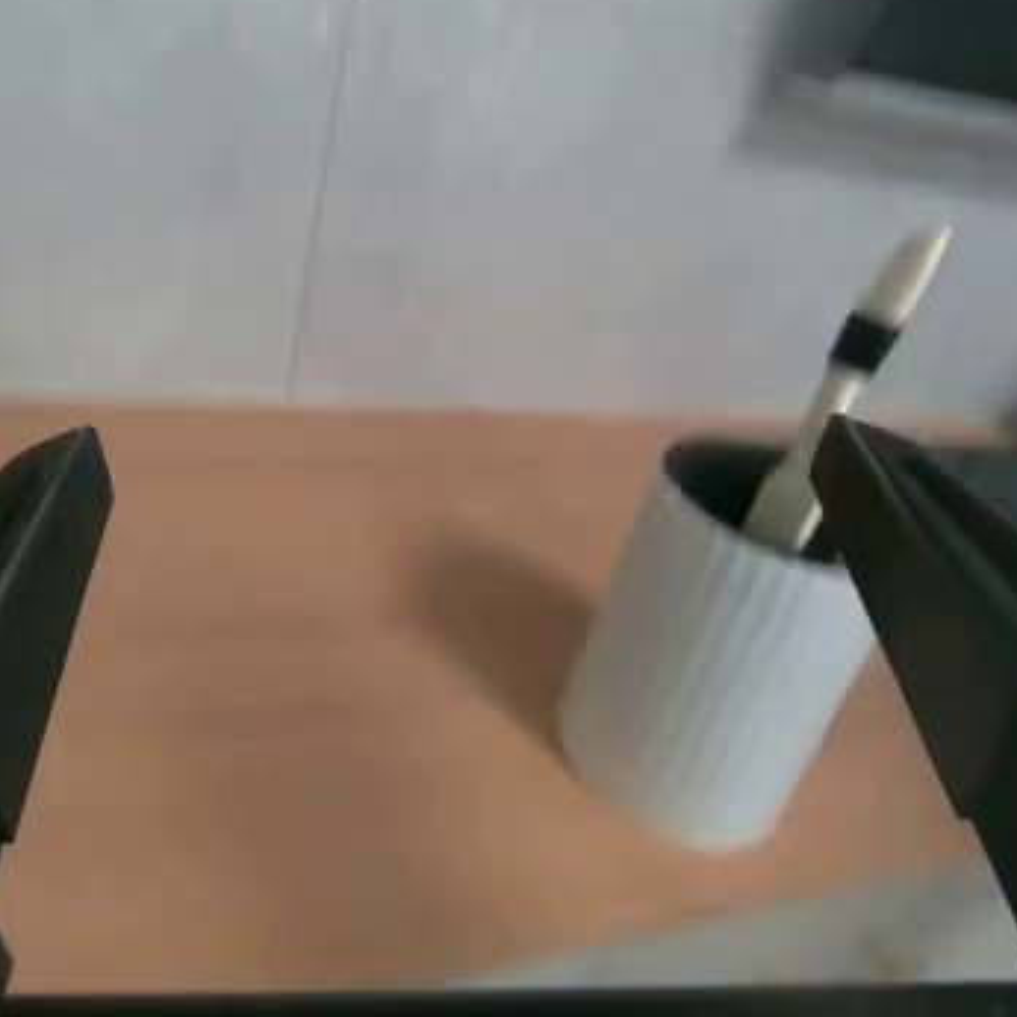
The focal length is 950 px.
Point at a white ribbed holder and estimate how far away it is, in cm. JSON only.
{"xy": [729, 638], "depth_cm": 45.2}
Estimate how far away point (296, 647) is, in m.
0.592
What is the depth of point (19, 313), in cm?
76.6
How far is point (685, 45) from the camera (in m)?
0.823
